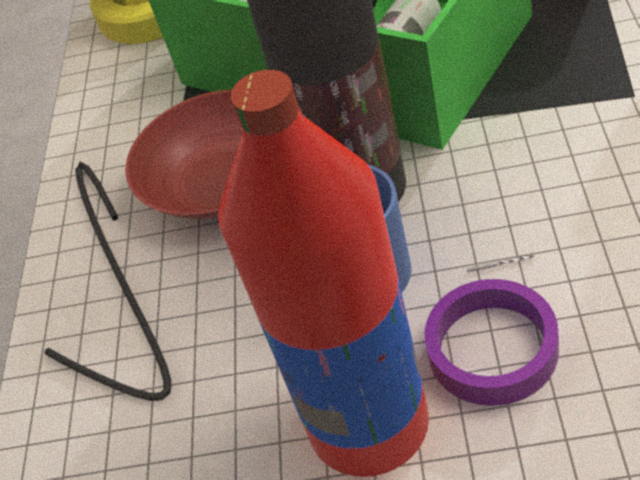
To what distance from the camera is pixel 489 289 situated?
0.71 meters

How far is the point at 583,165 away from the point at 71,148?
49.6 centimetres

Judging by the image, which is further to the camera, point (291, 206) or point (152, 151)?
point (152, 151)

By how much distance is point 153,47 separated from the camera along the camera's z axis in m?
1.05

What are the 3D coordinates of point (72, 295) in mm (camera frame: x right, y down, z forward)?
(-214, 48, 830)

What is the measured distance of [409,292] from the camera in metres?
0.76

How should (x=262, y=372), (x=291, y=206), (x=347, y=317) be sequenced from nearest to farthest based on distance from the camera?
(x=291, y=206)
(x=347, y=317)
(x=262, y=372)

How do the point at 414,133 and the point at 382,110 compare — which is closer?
the point at 382,110

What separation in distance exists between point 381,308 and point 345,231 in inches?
2.88

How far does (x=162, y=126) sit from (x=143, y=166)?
1.87 inches

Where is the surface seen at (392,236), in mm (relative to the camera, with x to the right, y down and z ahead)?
(54, -3, 713)

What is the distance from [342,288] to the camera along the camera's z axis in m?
0.51

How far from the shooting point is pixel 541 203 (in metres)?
0.79

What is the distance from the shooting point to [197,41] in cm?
92.6

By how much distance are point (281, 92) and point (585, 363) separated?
346 mm

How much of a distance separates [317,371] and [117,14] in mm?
614

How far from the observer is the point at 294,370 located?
577mm

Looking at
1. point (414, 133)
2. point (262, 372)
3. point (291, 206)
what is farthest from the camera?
point (414, 133)

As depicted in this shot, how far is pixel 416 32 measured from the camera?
0.91m

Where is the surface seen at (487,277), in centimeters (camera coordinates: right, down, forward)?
(13.1, 2.9, 75.2)

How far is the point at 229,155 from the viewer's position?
35.48 inches

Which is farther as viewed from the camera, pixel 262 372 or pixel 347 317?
pixel 262 372

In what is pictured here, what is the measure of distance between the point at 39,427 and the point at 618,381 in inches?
17.10
